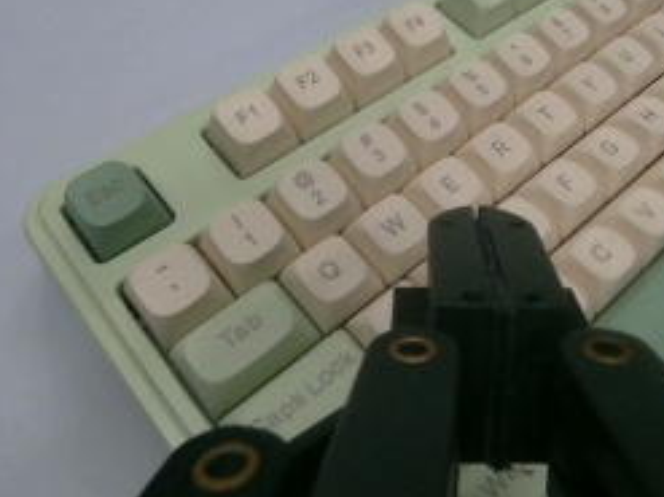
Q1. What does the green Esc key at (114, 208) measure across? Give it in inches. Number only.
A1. 0.7

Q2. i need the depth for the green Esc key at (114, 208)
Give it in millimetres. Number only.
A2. 130

